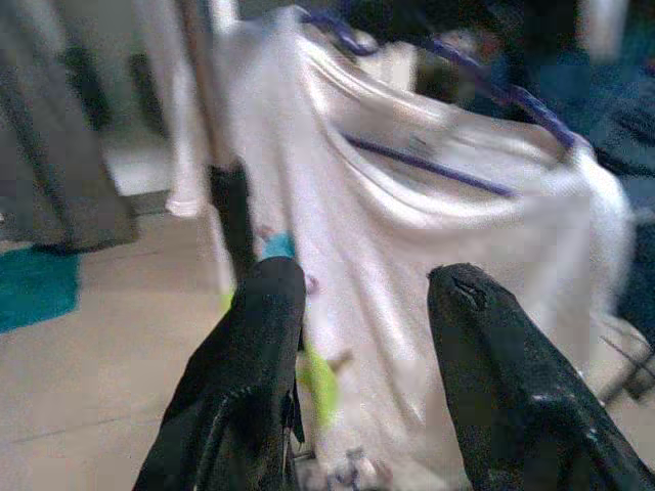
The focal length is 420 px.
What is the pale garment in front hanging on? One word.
Hanger
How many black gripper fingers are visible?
There are two black gripper fingers.
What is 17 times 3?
It's 51
Which is farther from the spot the photo was taken from, the shirt near [408, 246] or the point at [448, 311]?
the shirt near [408, 246]
How much distance lies between the point at [342, 215] and the shirt near [408, 246], point to point, in centimetres?
5.8 cm
the depth at the point at [309, 113], in centimetres?
30.1 cm
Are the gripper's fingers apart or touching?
The gripper's fingers are apart.
At what distance from the camera does the point at [342, 215] appear, in centimetres?
32.9 cm
